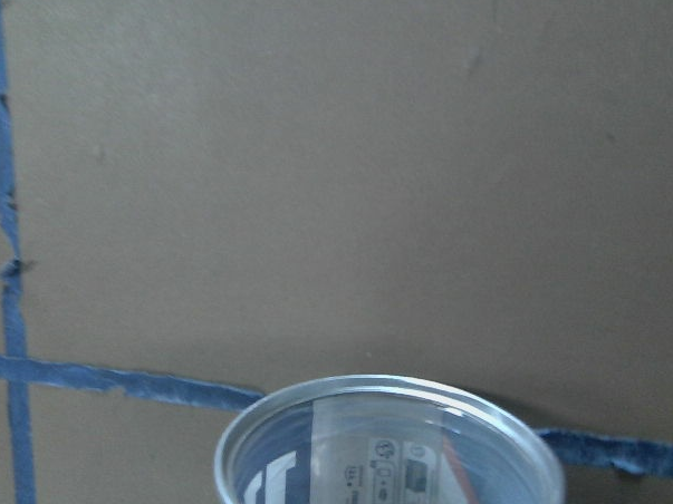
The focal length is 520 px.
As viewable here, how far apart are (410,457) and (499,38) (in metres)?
0.12

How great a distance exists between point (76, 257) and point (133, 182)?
36 millimetres

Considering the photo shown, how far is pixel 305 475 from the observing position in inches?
6.07

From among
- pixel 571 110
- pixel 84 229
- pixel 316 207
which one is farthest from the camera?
pixel 84 229

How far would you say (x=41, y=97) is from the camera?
0.18 m

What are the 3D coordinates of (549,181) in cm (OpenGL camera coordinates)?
(5.9, 2.0, -14.5)

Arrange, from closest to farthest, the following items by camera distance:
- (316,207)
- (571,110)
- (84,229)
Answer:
(571,110)
(316,207)
(84,229)

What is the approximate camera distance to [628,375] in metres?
0.15

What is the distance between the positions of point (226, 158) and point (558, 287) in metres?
0.11

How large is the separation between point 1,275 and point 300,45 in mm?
139

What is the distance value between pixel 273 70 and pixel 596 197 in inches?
3.96

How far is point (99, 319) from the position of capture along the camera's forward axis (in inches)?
7.29

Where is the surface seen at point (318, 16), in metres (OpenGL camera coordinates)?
(-0.005, 0.070, -0.154)

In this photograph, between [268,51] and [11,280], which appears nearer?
[268,51]

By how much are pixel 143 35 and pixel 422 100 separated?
93 mm

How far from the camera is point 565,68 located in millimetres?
141

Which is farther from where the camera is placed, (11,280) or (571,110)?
(11,280)

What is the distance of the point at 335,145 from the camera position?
0.518 ft

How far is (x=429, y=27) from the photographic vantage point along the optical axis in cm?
14.8

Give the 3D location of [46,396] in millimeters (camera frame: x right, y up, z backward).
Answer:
(-109, -55, -195)

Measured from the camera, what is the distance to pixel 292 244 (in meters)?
0.17

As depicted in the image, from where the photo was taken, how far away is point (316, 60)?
156mm

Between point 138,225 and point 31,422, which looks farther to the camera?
point 31,422
